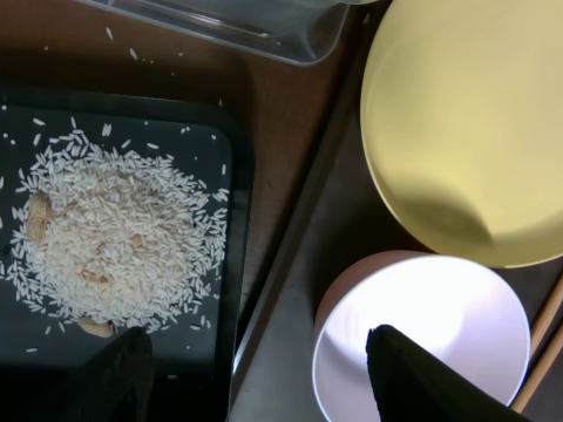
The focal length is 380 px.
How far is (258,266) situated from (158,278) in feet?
0.20

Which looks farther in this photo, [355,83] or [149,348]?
[355,83]

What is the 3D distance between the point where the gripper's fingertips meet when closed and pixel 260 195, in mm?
138

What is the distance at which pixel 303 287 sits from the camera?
23.9 cm

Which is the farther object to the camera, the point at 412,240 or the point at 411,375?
the point at 412,240

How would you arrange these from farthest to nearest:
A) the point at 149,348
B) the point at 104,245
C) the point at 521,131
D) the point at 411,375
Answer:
the point at 521,131 > the point at 104,245 > the point at 149,348 > the point at 411,375

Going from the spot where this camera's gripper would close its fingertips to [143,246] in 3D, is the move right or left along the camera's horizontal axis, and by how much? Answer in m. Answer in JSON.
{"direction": "left", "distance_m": 0.072}

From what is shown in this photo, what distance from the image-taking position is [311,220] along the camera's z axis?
0.23 meters

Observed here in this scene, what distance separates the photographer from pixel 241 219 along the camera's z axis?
22.3 centimetres

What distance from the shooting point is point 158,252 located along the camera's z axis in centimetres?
21.6

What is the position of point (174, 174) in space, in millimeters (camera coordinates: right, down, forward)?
(-61, -21, 214)

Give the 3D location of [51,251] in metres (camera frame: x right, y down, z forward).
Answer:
(-0.132, 0.023, 0.209)

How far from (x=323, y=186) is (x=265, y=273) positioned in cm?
6.3

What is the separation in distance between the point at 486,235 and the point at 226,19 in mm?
200

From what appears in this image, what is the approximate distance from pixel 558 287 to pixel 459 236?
8.7cm

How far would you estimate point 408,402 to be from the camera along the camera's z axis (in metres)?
0.07

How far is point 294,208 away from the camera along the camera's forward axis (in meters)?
0.23

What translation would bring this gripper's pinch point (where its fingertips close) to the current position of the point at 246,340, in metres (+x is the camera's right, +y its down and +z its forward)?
(-0.015, 0.049, 0.147)

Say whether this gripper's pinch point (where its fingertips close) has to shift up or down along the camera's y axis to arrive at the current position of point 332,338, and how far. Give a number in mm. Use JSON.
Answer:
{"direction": "down", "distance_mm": 48}

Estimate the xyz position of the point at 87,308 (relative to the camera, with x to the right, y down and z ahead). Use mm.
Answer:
(-117, 59, 220)

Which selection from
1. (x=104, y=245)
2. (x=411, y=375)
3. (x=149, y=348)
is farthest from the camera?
(x=104, y=245)

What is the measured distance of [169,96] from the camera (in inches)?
8.17

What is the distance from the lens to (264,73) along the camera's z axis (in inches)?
8.36

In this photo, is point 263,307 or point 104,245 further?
point 263,307

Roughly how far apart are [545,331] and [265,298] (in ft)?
0.64

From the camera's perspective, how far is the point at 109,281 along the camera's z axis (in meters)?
0.21

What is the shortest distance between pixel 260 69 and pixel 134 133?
79 mm
